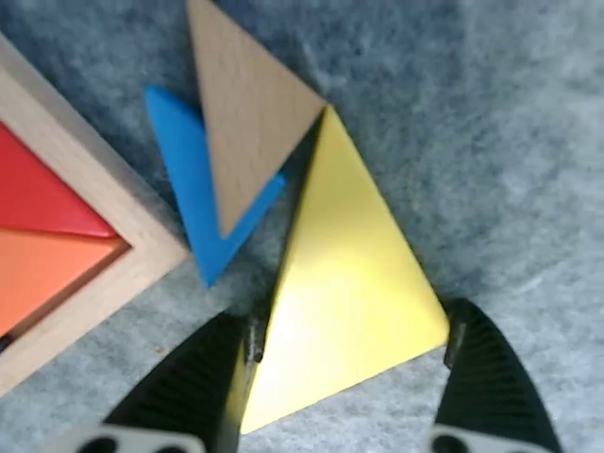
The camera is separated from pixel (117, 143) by 9.9 cm.
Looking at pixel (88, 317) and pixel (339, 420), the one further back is pixel (339, 420).
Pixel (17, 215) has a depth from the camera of 9.6 cm.
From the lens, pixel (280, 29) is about 8.8 cm away.
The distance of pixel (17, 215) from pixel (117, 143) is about 2.7 cm.
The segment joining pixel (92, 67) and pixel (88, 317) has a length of 6.1 cm.
